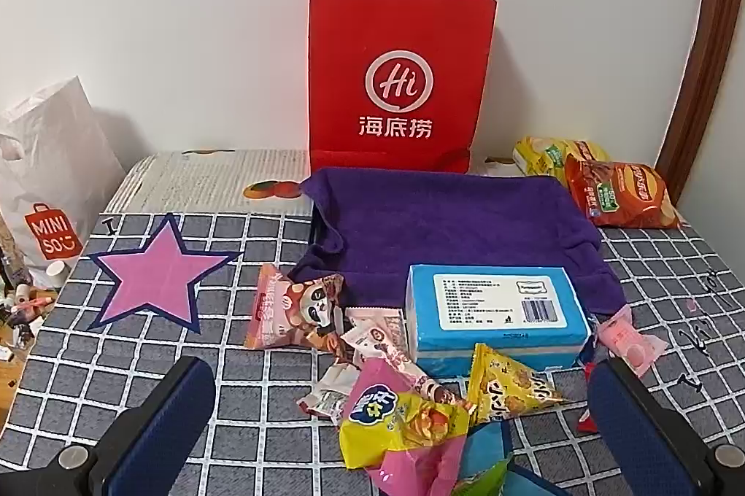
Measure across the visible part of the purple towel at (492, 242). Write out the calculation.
Real size ≈ 33.7 cm
Endpoints: (315, 234), (599, 247)
Apparent size = √((599 - 315)² + (247 - 234)²) = 284 px
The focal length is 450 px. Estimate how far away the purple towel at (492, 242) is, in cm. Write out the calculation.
Depth = focal length · real size / apparent size = 450 · 33.7 / 284 = 53.4 cm
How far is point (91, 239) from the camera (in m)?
0.464
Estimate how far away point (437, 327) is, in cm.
36.0
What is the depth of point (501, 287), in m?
0.399
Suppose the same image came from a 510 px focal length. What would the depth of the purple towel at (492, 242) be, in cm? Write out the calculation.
Depth = focal length · real size / apparent size = 510 · 33.7 / 284 = 60.5 cm
